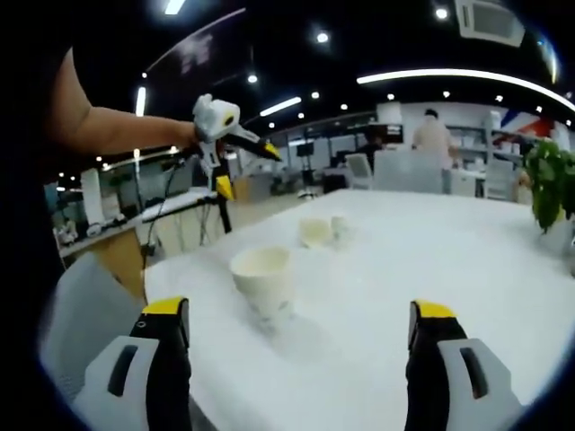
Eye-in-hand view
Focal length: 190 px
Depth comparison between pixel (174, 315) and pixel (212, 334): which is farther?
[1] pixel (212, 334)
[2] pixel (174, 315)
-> 1
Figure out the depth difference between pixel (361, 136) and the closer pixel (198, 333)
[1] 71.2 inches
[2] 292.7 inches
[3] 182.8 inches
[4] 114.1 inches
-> 3
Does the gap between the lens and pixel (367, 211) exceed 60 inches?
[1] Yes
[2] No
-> 2
